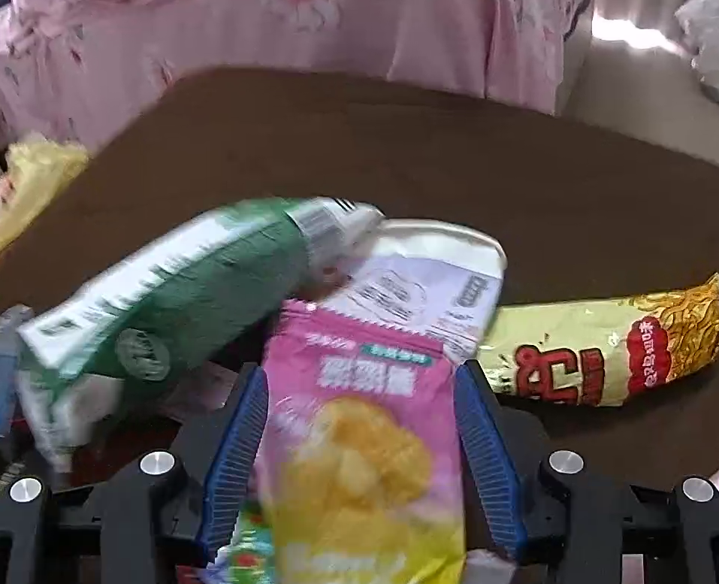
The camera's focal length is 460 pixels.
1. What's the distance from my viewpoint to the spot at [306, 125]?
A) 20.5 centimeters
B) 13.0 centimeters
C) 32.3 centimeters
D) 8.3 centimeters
C
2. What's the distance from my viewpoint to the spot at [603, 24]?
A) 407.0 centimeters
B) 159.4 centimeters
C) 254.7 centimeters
B
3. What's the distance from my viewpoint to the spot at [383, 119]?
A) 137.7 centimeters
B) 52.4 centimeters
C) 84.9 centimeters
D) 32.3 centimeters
D
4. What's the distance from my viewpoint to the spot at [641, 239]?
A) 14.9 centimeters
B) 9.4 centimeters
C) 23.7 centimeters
C
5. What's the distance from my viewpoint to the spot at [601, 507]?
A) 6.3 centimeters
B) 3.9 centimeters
A
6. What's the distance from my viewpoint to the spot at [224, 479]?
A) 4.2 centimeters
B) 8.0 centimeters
B
